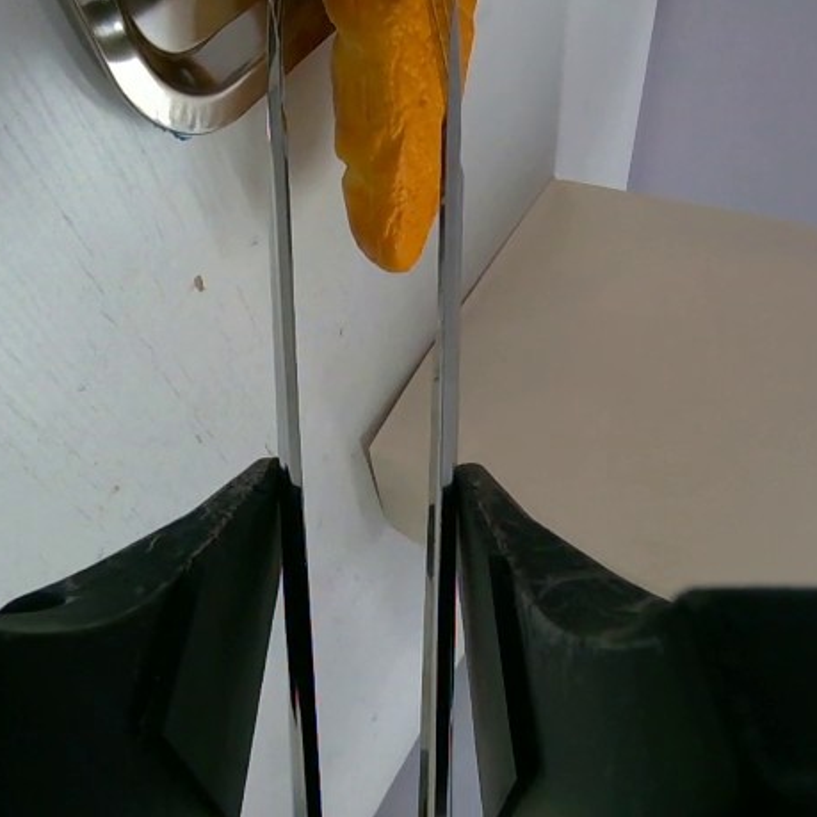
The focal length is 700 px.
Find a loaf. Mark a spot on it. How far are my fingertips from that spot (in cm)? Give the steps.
Where the fingertips would meet: pixel (369, 477), depth: about 14.9 cm
Loaf: pixel (390, 9), depth: about 20.6 cm
Forward = object depth - fingertip depth = 20.6 - 14.9 = 5.7 cm
Right of the fingertips: about 0.4 cm
Down from the fingertips: about -13.2 cm
Total distance = sqrt(forward^2 + right^2 + down^2) = sqrt(5.7^2 + 0.4^2 + (-13.2)^2) = 14.4 cm
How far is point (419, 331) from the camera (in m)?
0.42
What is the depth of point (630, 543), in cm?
36.5
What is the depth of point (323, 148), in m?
0.28
